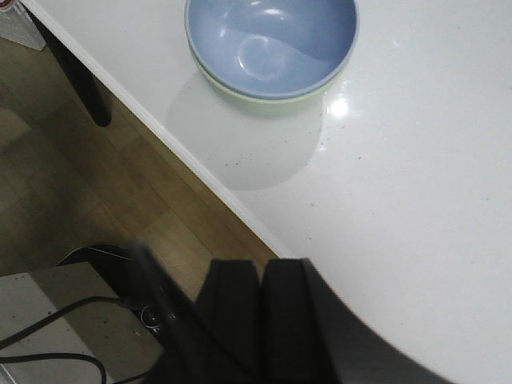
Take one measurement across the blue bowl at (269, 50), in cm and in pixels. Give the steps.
Actual span ≈ 12.1 cm
Edge pixels: (191, 50), (350, 50)
Span in the image = 350 − 191 = 159 px
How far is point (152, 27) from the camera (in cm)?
38.8
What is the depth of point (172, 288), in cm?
9.5
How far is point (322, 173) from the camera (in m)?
0.34
